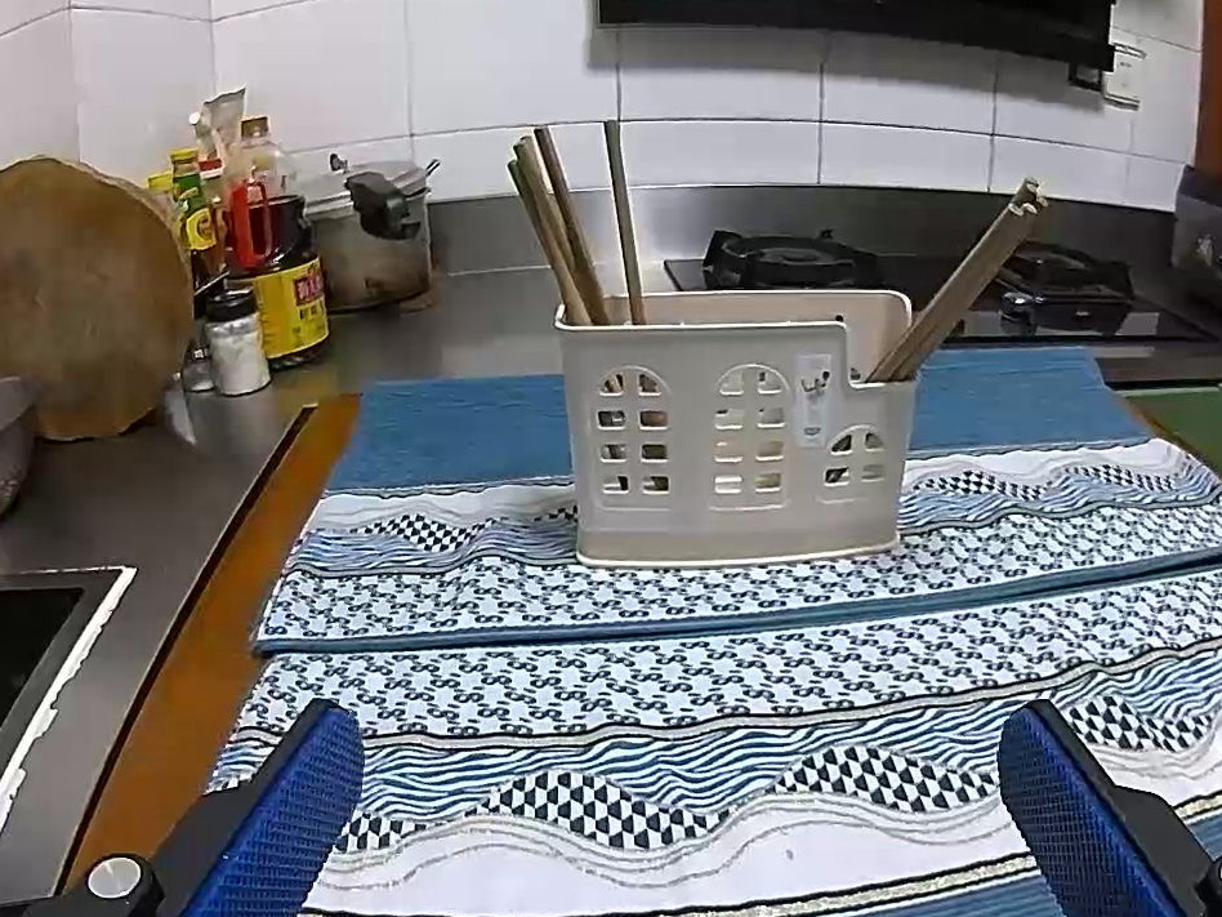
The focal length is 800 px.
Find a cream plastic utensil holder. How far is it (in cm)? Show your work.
Position in the image: (725, 426)
Endpoints: (569, 434), (912, 418)
Size in pixels = √((912 - 569)² + (434 - 418)²) = 343 px
Actual size ≈ 18.8 cm
Depth = focal length · actual size / size in pixels = 800 · 18.8 / 343 = 43.8 cm
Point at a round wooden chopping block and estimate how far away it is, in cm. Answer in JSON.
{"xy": [52, 275], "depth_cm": 58.4}
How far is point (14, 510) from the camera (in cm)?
54.7
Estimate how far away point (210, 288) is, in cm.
73.5
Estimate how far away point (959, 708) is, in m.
0.35
